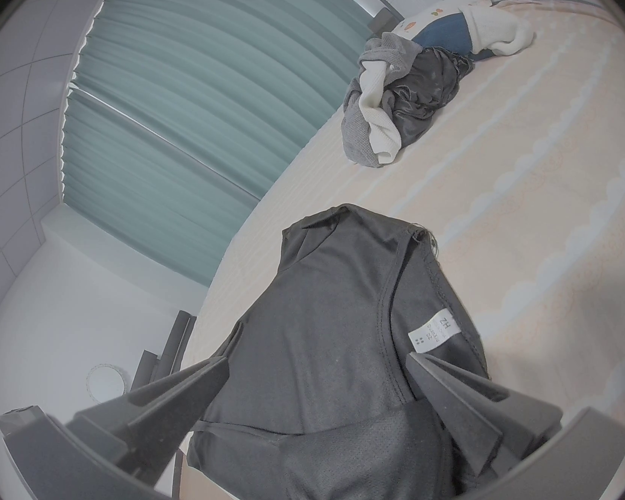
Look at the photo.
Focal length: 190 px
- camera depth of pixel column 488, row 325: 8.8 cm
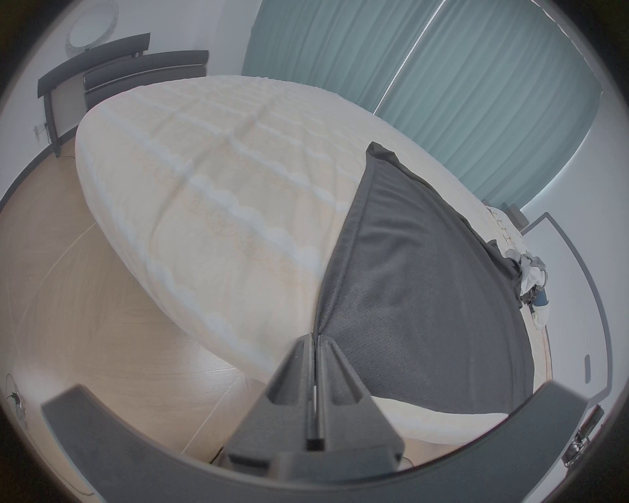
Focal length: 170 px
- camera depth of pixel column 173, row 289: 9.4 cm
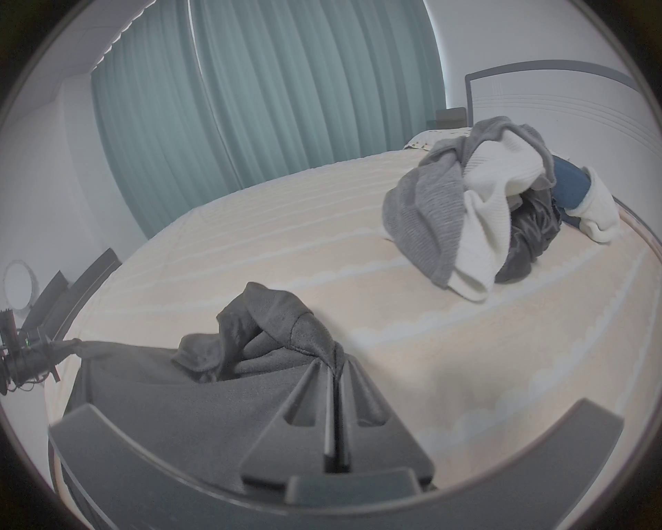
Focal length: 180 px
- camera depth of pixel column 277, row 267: 22.4 cm
